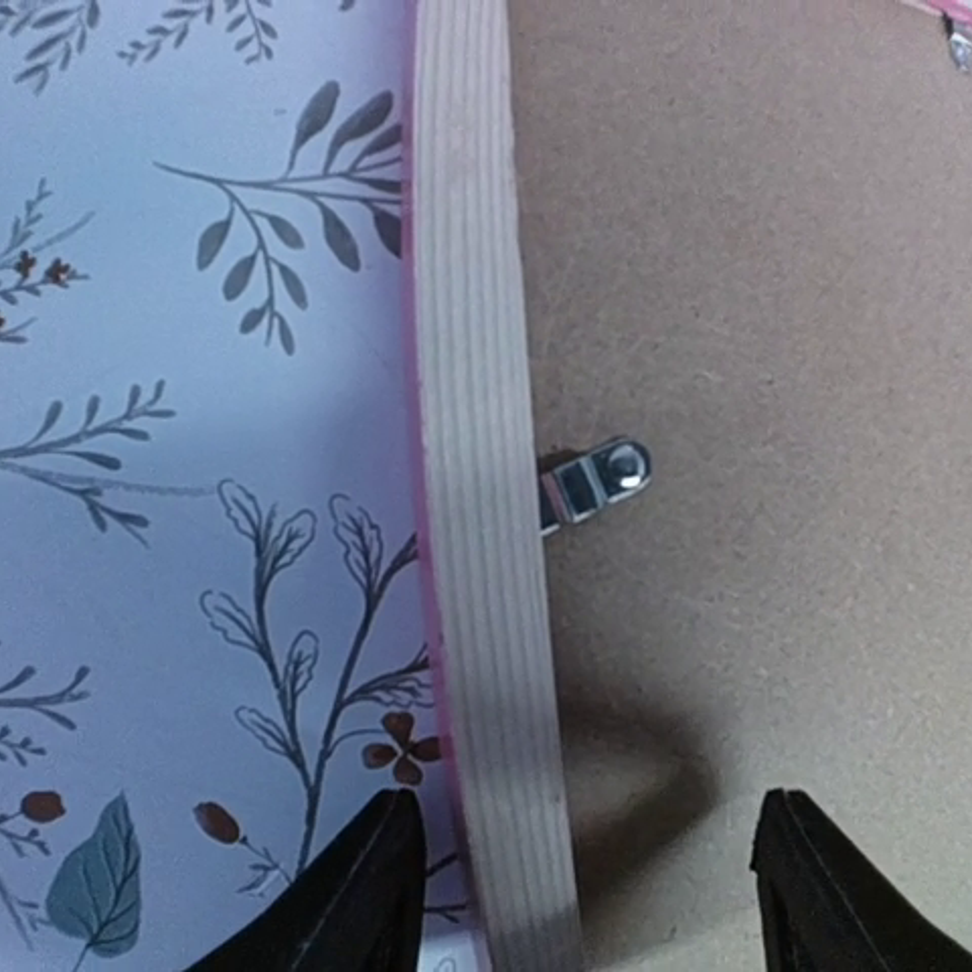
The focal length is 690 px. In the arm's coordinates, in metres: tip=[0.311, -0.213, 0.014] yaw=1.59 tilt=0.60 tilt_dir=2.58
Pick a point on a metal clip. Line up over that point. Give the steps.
Metal clip: at (602, 476)
Spot straight below the gripper: (574, 806)
Offset right in the picture ~ 0.005 m
Offset up in the picture ~ 0.052 m
Picture right, in the arm's axes = (cos(yaw), sin(yaw)) = (cos(1.59), sin(1.59)) = (-0.019, 1.000)
Picture up, in the arm's axes = (-sin(yaw), cos(yaw)) = (-1.000, -0.019)
Move = offset right * picture right + offset up * picture up = 0.005 * (-0.019, 1.000) + 0.052 * (-1.000, -0.019) = (-0.052, 0.004) m
New position = tip + move = (0.311, -0.213) + (-0.052, 0.004) = (0.259, -0.209) m
Distance to move = sqrt((-0.052)**2 + 0.004**2) = 0.052 m
Already lined up (within 0.02 m)? 0.052 >= 0.02, so no
